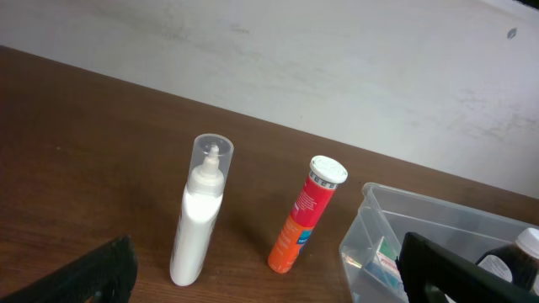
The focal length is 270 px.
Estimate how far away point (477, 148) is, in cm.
69.8
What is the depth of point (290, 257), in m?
0.286
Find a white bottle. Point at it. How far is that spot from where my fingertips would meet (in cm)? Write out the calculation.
Where the fingertips would meet: at (267, 248), depth ≈ 9.5 cm
White bottle: at (214, 147), depth ≈ 20.0 cm
Forward = object depth - fingertip depth = 20.0 - 9.5 = 10.5 cm
Right of the fingertips ≈ -4.0 cm
Down from the fingertips ≈ -3.7 cm
Total distance = √(forward² + right² + down²) = √(10.5² + (-4.0)² + (-3.7)²) = 11.8 cm
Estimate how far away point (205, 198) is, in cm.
20.1
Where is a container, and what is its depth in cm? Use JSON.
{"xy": [397, 211], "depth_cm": 32.7}
